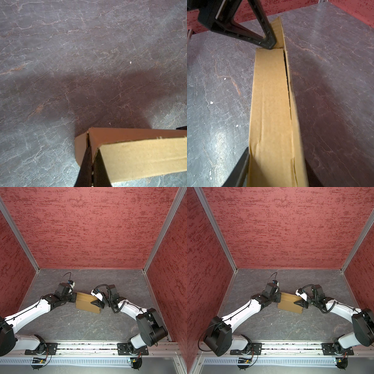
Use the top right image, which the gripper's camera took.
[request] What move do the gripper fingers need, in their own frame, to reach the box at pixel 270,99? [mm]
[reply] 1mm to the right / 33mm up / 32mm forward.
